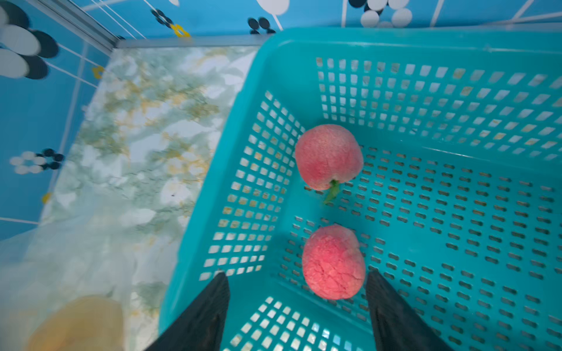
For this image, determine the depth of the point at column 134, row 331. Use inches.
10.6 inches
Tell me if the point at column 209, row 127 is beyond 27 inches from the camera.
no
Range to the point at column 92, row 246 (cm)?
33.1 centimeters
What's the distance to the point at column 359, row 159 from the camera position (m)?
0.190 meters
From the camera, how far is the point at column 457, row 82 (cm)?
14.9 centimeters
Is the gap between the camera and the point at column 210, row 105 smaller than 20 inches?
yes
